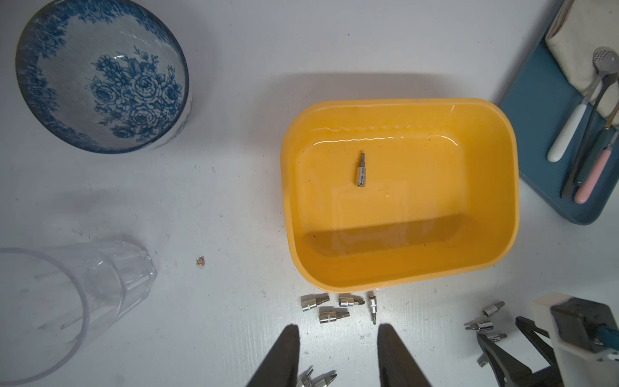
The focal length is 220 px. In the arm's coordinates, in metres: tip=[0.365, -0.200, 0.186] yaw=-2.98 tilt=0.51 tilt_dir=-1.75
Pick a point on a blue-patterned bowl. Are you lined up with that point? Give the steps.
Blue-patterned bowl: at (100, 77)
Spot straight below the gripper: (298, 261)
Gap right in the picture ≈ -0.181 m
Gap up in the picture ≈ 0.160 m
Picture right, in the arm's axes = (cos(yaw), sin(yaw)) = (cos(-2.98), sin(-2.98)) = (-0.987, -0.161)
Picture up, in the arm's axes = (-sin(yaw), cos(yaw)) = (0.161, -0.987)
Move = gap right × picture right + gap up × picture up = -0.181 × (-0.987, -0.161) + 0.160 × (0.161, -0.987) = (0.204, -0.129) m
New position = tip + move = (0.365, -0.200) + (0.204, -0.129) = (0.569, -0.329) m
Distance to move = √(0.204² + (-0.129)²) = 0.241 m
Lined up (within 0.02 m)? 0.241 ≥ 0.02, so no
